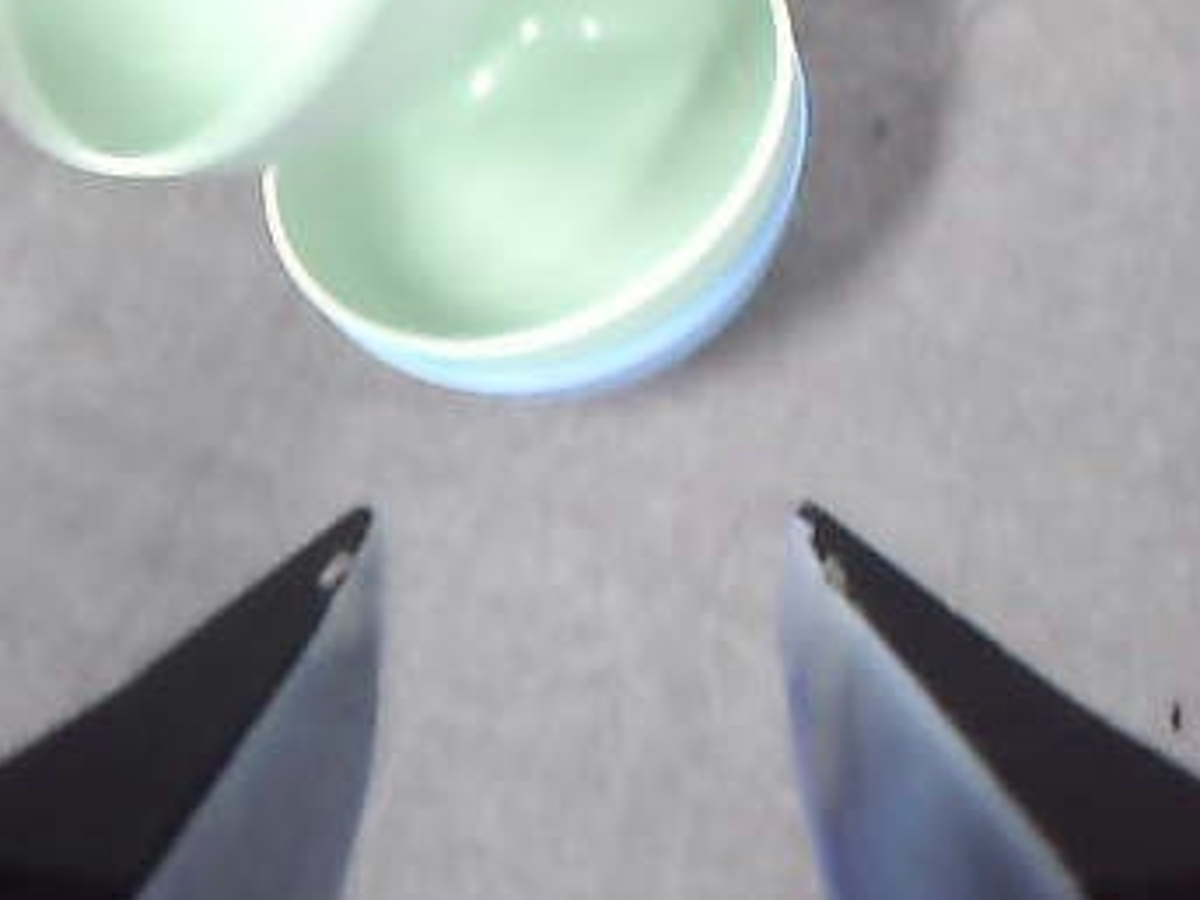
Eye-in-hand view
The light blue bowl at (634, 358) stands 6 cm high.
